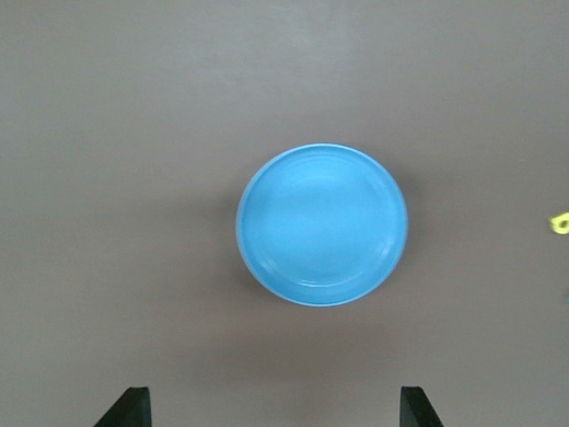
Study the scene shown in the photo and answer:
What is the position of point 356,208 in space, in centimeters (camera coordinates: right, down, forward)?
(8.6, -0.5, 50.8)

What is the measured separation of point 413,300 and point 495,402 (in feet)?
0.685

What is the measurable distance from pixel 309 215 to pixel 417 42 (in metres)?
0.227

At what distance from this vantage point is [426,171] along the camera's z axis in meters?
0.501

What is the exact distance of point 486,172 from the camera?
501 millimetres

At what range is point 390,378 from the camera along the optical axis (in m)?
0.568

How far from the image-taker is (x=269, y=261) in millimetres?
518

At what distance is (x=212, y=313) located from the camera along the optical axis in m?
0.546

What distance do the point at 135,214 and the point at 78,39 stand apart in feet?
0.644

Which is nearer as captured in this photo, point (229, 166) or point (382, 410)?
point (229, 166)

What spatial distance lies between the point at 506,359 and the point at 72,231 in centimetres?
59.2

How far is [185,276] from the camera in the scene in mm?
534

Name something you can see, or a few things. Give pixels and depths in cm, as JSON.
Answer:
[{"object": "blue plate", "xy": [322, 226], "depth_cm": 51.4}]

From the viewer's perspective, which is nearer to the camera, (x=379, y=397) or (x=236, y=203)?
(x=236, y=203)

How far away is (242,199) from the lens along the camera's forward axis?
0.484 meters

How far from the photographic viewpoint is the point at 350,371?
56.5cm

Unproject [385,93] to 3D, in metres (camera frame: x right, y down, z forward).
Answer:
(0.115, -0.135, 0.481)
